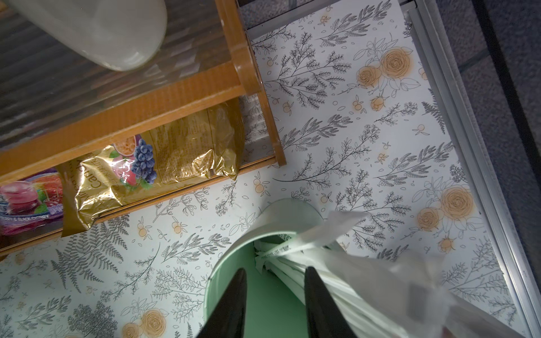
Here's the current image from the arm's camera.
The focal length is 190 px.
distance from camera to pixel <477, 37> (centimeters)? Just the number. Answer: 26.1
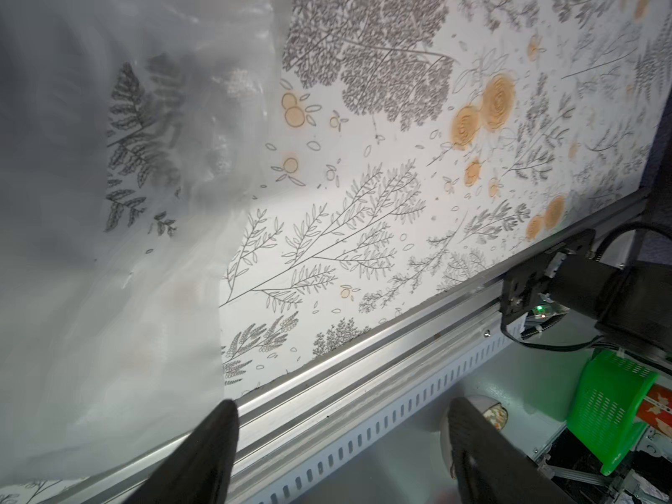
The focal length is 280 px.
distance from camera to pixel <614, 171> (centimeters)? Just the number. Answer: 38.7
